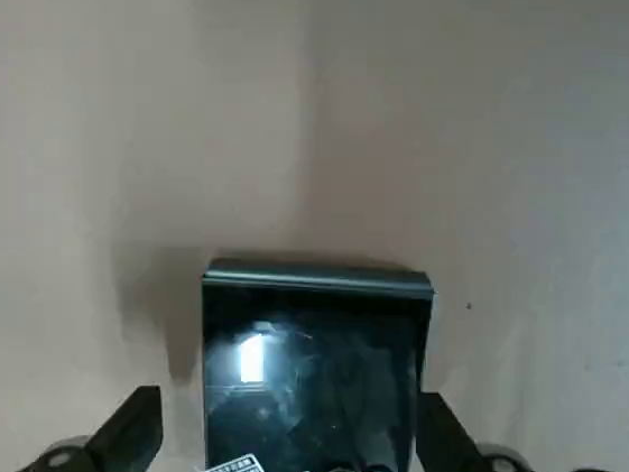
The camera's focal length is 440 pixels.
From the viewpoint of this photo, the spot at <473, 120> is 13.2 cm away.
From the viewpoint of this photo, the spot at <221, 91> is 13.3 cm away.
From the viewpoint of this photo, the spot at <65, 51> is 13.2 cm away.
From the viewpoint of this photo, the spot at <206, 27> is 12.9 cm away.
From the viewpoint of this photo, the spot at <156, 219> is 14.3 cm away.
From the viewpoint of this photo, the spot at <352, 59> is 12.9 cm away.
